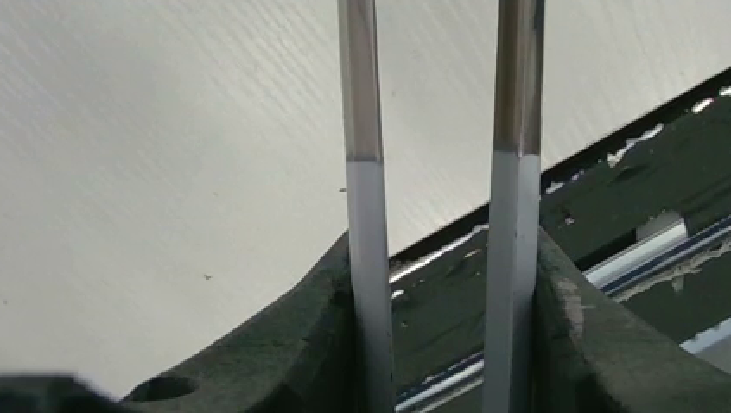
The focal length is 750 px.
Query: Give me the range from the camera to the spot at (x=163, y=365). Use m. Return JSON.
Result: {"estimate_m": 0.311}
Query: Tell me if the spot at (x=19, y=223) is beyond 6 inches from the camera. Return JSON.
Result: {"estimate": true}
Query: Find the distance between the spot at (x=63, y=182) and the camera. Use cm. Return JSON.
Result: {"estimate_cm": 25.8}
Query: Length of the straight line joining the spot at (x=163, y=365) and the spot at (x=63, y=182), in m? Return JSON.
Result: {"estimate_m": 0.090}
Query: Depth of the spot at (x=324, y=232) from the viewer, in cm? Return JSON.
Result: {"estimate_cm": 27.9}
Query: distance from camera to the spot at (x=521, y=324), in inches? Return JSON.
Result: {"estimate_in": 4.2}
